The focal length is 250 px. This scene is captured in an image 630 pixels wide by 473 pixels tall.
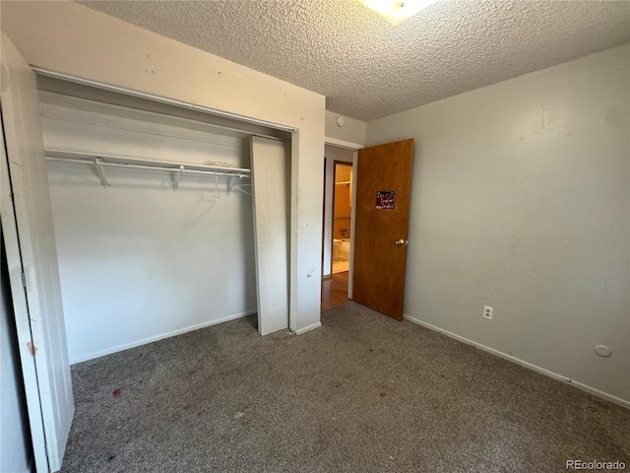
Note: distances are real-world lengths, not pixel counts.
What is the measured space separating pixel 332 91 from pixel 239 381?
8.54ft

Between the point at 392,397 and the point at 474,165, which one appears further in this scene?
the point at 474,165

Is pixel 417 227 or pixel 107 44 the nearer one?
pixel 107 44

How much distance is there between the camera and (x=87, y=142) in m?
1.93

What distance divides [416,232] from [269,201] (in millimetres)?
1678

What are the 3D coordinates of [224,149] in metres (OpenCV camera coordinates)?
(-0.92, -0.89, 2.56)

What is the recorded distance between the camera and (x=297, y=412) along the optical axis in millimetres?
1611

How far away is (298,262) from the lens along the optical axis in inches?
99.7

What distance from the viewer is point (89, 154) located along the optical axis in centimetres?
175

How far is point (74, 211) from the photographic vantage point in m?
1.95

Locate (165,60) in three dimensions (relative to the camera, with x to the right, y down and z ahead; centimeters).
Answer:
(-98, -115, 164)

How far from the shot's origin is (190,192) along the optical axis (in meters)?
2.43

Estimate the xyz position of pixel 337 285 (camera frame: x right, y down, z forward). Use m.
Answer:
(0.38, 0.83, 4.27)

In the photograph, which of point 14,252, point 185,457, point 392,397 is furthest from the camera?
point 392,397

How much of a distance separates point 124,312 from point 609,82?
13.3 feet

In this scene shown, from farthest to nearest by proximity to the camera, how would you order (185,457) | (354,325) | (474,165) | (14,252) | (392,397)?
(354,325), (474,165), (392,397), (185,457), (14,252)

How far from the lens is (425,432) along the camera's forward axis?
149cm

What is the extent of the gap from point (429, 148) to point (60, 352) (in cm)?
333

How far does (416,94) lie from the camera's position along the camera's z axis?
2.39 meters

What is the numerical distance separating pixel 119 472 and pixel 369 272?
2691mm

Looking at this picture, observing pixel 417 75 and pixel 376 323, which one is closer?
pixel 417 75

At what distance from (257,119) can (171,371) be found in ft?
7.00

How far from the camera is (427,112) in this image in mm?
2639
